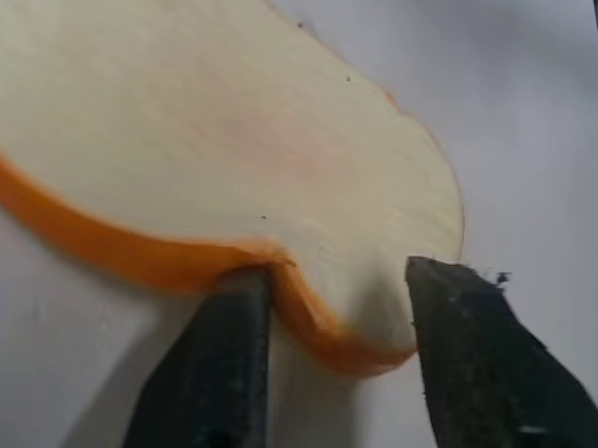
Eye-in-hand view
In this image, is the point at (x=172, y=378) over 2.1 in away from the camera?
Yep.
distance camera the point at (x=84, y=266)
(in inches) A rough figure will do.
4 in.
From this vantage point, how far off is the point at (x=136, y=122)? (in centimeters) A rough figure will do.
11 cm.
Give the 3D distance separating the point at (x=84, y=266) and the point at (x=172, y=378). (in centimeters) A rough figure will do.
3 cm.
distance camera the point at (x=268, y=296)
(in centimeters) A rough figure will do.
10 cm.
